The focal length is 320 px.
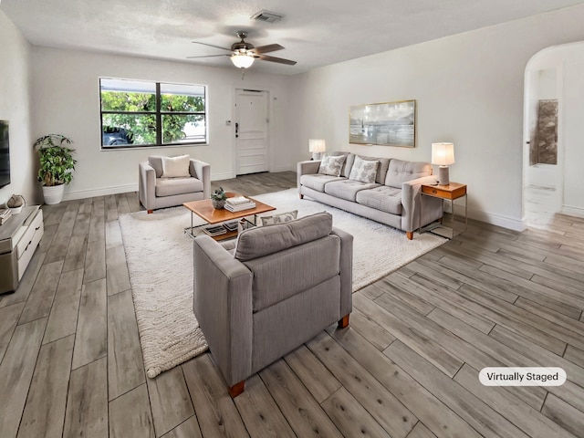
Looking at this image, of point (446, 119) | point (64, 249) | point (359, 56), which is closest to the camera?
point (64, 249)

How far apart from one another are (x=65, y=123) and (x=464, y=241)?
21.2 feet

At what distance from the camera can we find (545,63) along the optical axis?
548 cm

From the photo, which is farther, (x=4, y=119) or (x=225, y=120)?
(x=225, y=120)

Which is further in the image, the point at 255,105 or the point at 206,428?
the point at 255,105

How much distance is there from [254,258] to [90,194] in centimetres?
549

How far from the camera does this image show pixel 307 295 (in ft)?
6.11

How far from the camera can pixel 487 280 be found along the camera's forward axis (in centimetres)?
283

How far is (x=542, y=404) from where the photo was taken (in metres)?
1.59

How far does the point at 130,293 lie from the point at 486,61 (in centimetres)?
484

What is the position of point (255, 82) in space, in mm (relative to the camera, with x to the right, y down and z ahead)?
(-876, -3233, 7551)

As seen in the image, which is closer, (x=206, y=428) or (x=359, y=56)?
(x=206, y=428)

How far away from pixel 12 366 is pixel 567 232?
5.50 meters

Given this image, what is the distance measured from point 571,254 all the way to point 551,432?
2.64 m

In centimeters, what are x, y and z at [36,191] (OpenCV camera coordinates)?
(-422, -46, 527)

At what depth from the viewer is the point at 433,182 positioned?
13.5 feet

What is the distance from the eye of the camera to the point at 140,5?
3.43m

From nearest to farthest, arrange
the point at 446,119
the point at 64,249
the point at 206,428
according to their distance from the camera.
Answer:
the point at 206,428
the point at 64,249
the point at 446,119

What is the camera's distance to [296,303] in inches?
71.5

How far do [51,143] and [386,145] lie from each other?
222 inches

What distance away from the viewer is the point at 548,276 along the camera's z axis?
2893 millimetres

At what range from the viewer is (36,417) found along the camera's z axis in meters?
1.49

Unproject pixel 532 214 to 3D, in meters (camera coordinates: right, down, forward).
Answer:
(3.56, -0.06, 4.72)
